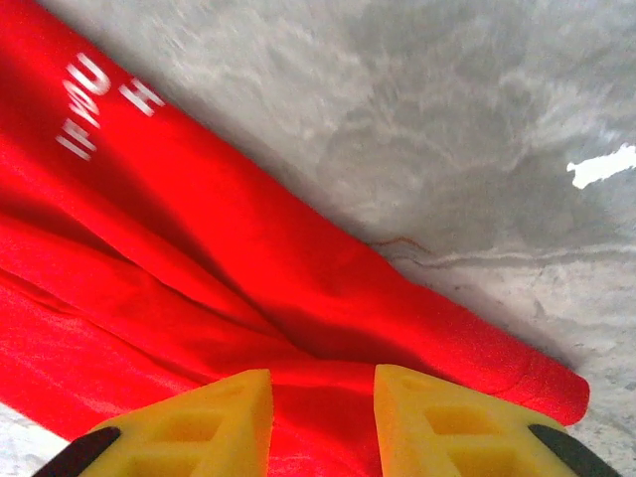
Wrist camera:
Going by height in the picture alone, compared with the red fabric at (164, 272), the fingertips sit lower.
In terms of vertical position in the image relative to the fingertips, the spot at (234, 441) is further down.
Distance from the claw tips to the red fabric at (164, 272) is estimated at 6.2 cm.
